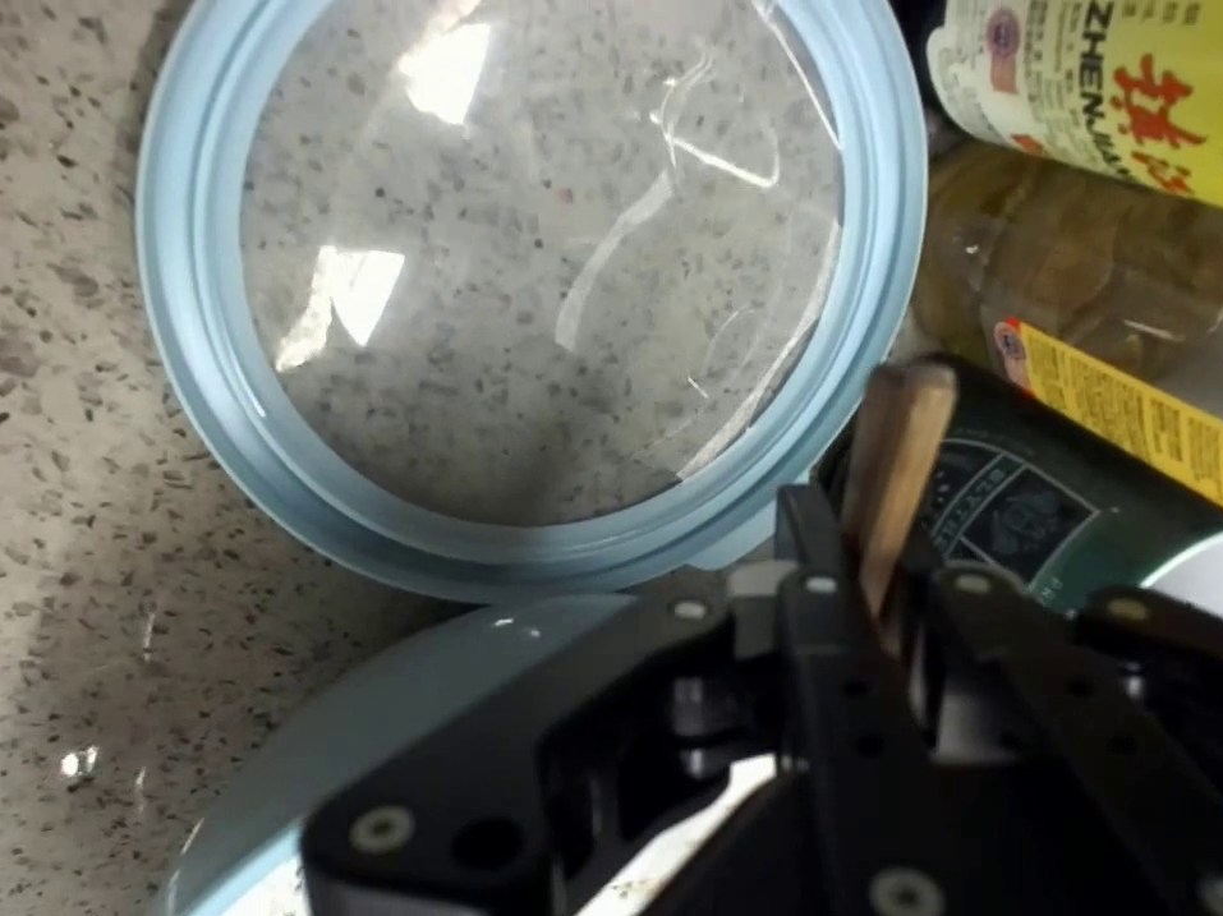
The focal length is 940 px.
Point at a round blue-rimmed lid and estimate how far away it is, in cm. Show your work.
Position in the image: (280, 426)
Opposite edges: (148, 300), (905, 300)
Apparent size = 905 − 148 = 757 px
Physical size ≈ 19.0 cm
Distance from the camera = focal length × physical size ÷ apparent size = 940 × 19.0 ÷ 757 = 23.6 cm
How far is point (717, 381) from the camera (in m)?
0.270
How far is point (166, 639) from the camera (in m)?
0.237
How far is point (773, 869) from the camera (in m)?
0.083
